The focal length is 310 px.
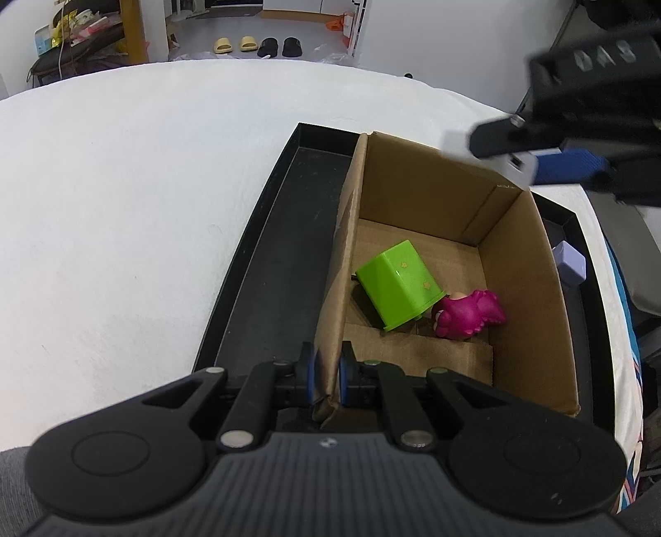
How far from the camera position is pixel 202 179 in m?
0.278

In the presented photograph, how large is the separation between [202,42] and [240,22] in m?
0.519

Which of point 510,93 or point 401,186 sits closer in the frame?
point 401,186

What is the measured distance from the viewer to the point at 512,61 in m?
0.956

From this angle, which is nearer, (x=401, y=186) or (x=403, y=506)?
(x=403, y=506)

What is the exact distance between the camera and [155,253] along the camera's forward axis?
0.757ft

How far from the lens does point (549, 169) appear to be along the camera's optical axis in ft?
0.390

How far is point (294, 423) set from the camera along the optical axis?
0.180 meters

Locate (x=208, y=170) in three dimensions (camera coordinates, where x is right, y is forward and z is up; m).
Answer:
(-0.120, 0.286, 0.108)

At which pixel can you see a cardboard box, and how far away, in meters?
(524, 298), 0.191 meters

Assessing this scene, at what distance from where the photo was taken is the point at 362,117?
0.371 metres

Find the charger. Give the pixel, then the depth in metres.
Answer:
[516,163], 0.115 metres

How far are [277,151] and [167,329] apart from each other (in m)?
0.214

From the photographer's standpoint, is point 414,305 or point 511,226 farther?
point 511,226

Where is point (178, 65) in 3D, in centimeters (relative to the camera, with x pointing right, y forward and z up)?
(-27.0, 41.6, 38.5)

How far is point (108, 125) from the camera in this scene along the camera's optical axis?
0.314 metres

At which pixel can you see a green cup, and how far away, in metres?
(396, 285), 0.187 metres

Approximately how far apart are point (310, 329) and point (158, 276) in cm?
12.8

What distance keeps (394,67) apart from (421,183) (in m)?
1.288

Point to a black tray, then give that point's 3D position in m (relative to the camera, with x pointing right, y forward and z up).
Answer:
[269, 264], at (-0.045, 0.240, 0.009)

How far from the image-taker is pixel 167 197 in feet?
0.859
